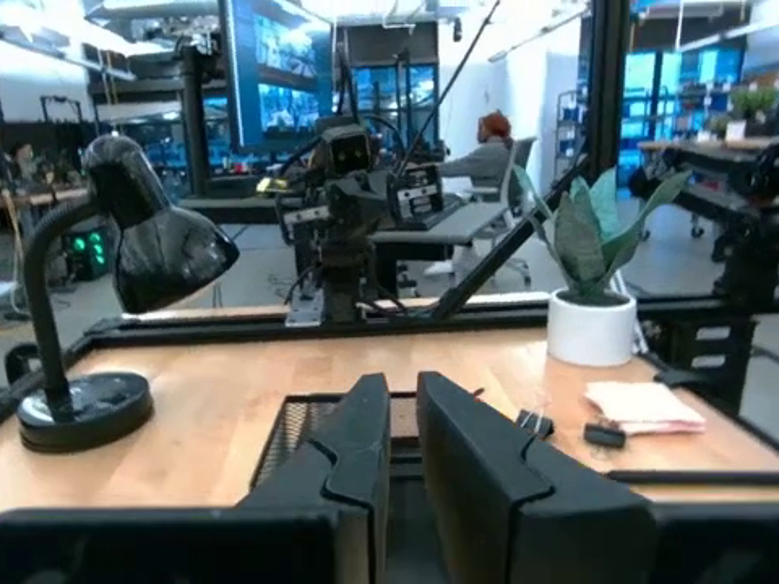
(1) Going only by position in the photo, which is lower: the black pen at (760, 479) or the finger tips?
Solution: The black pen at (760, 479).
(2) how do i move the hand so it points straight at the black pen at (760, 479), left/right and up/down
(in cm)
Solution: 30.0cm to the right and 20.8cm down.
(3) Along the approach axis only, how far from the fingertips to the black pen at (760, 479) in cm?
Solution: 22.7cm.
